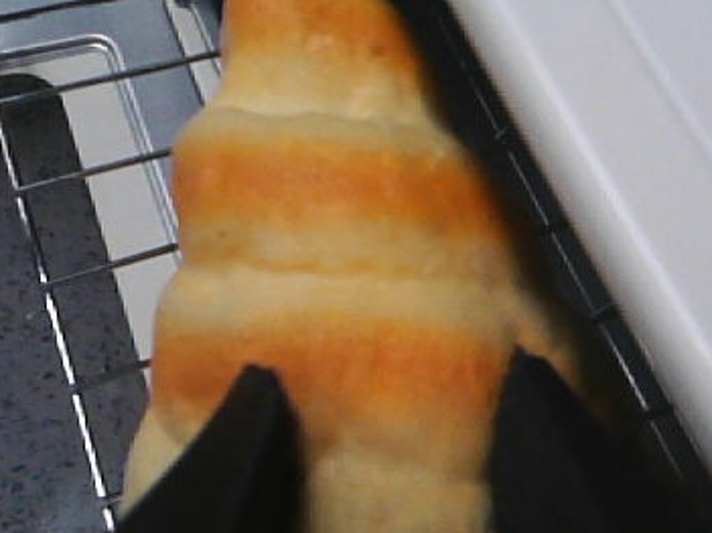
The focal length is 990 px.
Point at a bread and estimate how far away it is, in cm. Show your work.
Position in the image: (349, 252)
Edge pixels: (166, 294), (569, 353)
Size in pixels = sqrt((569 - 166)^2 + (353 - 294)^2) = 407 px
Actual size ≈ 4.7 cm
Distance from the camera = focal length * actual size / size in pixels = 990 * 4.7 / 407 = 11.4 cm
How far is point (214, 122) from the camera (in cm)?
11.9
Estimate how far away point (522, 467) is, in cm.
9.7
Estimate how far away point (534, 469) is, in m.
0.093
